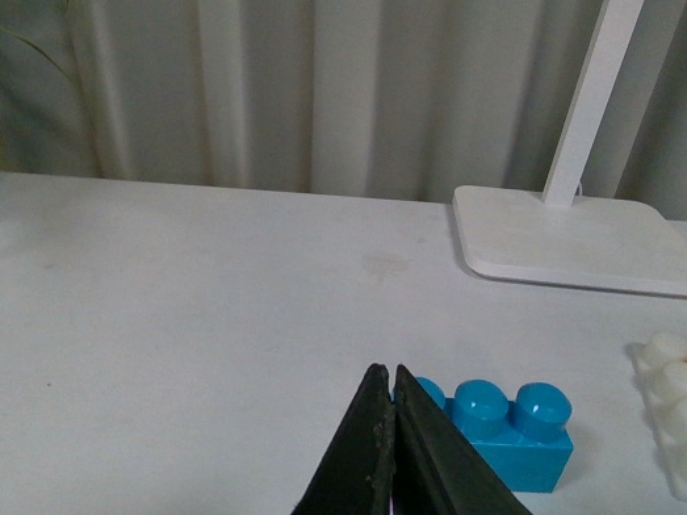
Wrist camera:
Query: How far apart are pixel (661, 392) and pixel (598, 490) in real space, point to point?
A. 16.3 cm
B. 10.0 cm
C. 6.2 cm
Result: B
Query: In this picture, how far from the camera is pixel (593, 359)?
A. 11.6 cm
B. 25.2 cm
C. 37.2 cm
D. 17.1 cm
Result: C
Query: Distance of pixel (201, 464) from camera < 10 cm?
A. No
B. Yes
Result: A
